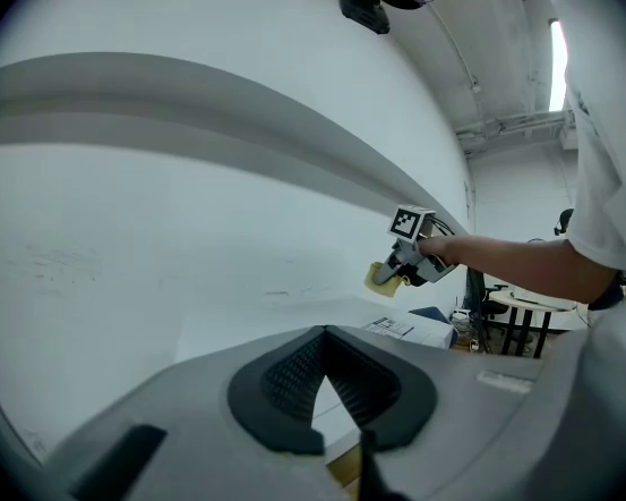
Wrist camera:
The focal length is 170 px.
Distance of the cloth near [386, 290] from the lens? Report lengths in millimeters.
375 millimeters
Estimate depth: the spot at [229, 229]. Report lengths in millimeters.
426 millimeters
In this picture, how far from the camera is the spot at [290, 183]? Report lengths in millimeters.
522 millimeters
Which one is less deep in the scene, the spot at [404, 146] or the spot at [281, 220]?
The spot at [281, 220]
